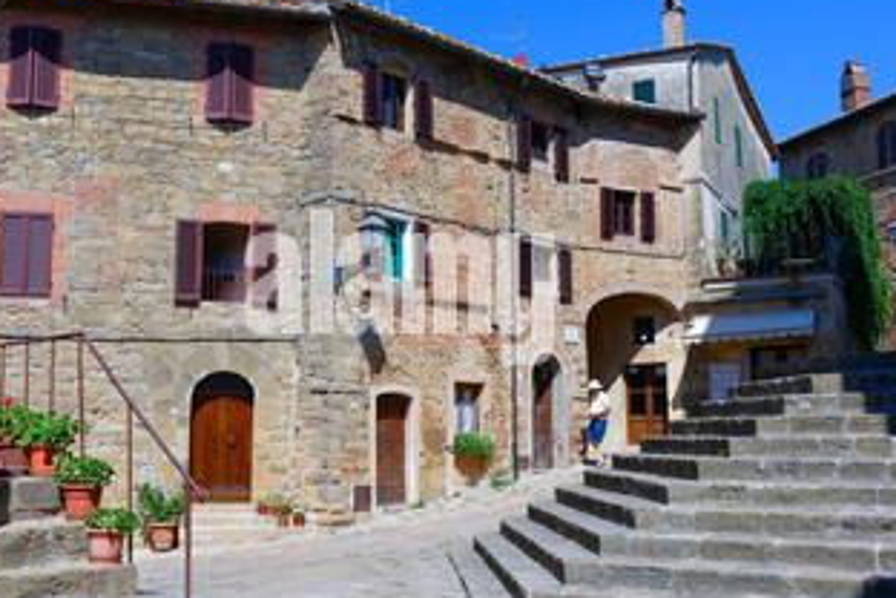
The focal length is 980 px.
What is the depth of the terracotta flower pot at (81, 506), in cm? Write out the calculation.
Edges: (60, 494), (101, 494)
Actual span ≈ 27.9 cm
Span in the image = 101 − 60 = 41 px
Distance = focal length × actual span / span in the image = 980 × 27.9 / 41 = 666.9 cm
